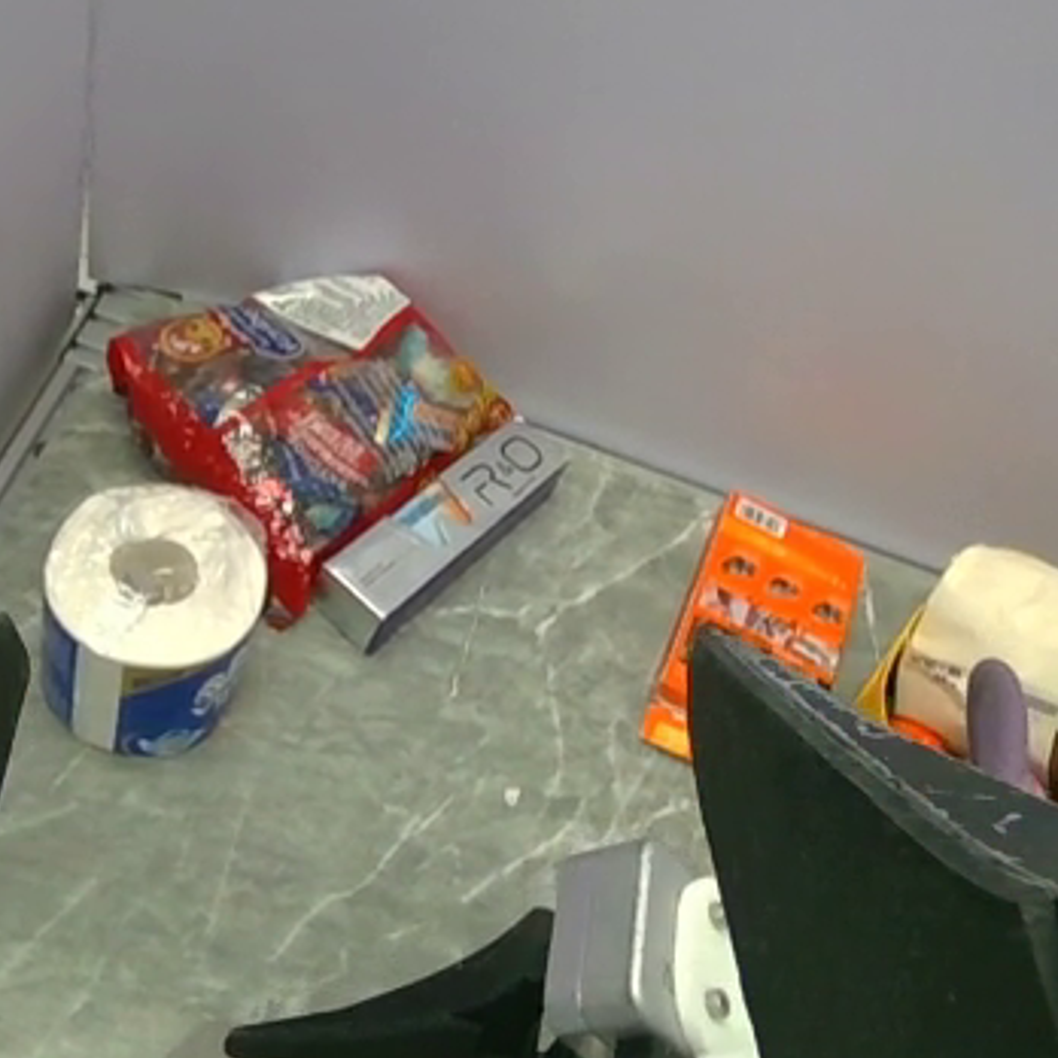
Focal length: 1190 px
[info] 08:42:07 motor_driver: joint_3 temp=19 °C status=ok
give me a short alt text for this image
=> a robot gripper's view of assorted packaged goods on a veined green-grey surface beside a grey wall.
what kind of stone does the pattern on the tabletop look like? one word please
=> marble
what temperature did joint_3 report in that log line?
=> 19 °c
Judging by the image, how wide do you think the silver box located at (448,530) is (cm)? Digits only.
=> 5.2
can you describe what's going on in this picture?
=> a few packaged items sit on a greenish-grey surface against plain grey walls, including a wrapped paper roll, a red bag of what looks like candy, a slim silver box and a flat orange package. dark gripper fingers poke in along the bottom and sides, and a pale roll-shaped item and something purple are partly visible at the right.
